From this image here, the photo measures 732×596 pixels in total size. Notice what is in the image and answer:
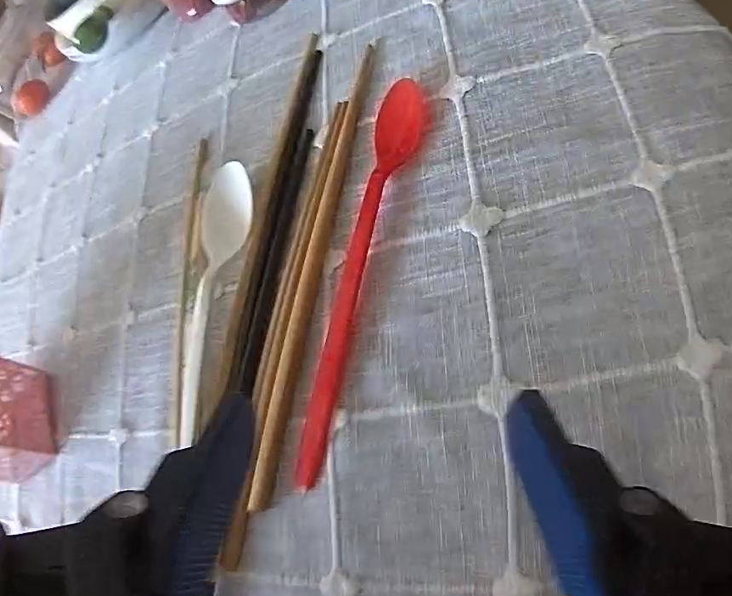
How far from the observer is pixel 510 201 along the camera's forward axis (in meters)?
0.200

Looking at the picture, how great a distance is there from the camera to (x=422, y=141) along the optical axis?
0.750ft

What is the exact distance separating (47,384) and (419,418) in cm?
28.2

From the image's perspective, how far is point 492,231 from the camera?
0.658 ft

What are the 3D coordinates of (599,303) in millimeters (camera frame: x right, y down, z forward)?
(82, 3, 173)

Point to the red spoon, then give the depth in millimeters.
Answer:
(361, 257), 220 millimeters

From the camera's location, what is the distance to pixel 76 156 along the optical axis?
39.2 cm

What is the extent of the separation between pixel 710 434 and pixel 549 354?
0.065 metres

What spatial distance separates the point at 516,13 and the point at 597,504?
0.757ft

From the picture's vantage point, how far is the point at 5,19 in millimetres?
393

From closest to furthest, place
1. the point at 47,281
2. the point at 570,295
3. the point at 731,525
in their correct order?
the point at 731,525 < the point at 570,295 < the point at 47,281

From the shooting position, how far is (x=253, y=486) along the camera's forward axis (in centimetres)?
21.4

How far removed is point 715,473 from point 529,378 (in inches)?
2.96

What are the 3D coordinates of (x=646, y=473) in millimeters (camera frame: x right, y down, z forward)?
(91, 59, 148)

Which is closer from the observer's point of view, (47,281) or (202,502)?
(202,502)

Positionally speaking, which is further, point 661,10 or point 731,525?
point 661,10

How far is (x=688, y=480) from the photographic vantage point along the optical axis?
14.0 centimetres

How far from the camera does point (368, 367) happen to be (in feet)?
0.692
